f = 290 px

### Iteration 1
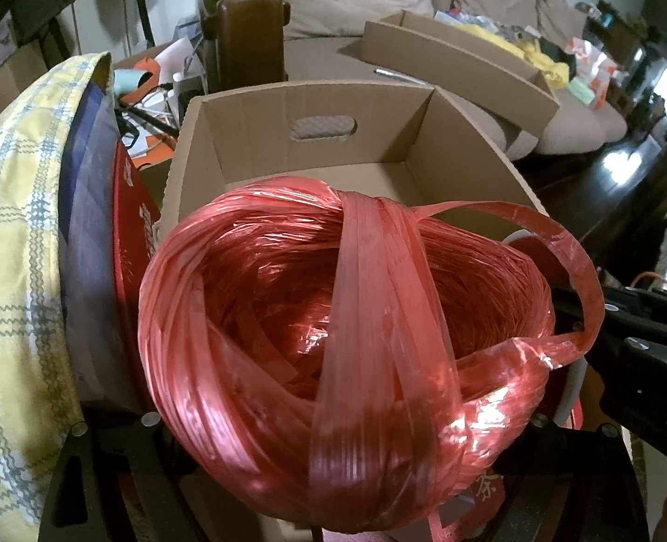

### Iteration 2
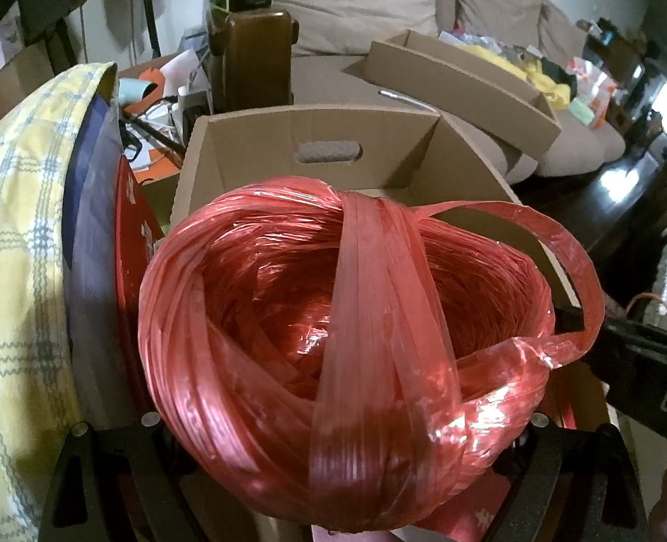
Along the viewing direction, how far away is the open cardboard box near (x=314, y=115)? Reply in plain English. It's about 23.0cm away.
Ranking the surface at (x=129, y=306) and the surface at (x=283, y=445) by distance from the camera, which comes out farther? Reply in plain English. The surface at (x=129, y=306), by depth.
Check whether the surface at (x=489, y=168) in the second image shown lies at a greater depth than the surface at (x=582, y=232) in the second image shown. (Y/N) N
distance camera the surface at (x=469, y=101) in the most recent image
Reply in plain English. I'd estimate 39.4cm.
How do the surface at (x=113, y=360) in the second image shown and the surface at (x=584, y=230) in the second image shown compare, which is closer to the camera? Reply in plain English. Should be the surface at (x=113, y=360) in the second image shown.
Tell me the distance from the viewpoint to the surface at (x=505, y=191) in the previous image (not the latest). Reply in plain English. I'd estimate 18.7cm.
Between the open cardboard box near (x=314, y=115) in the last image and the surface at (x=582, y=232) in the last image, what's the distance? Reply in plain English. The distance is about 135.9cm.
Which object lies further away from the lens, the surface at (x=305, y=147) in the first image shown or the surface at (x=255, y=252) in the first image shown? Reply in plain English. The surface at (x=305, y=147) in the first image shown is further away.
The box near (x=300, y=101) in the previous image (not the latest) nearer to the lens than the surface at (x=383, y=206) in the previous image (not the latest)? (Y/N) N
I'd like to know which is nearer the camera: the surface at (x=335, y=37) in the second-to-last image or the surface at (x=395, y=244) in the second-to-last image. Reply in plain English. The surface at (x=395, y=244) in the second-to-last image is closer to the camera.
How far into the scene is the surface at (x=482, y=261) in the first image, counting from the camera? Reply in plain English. Its depth is about 8.5cm.
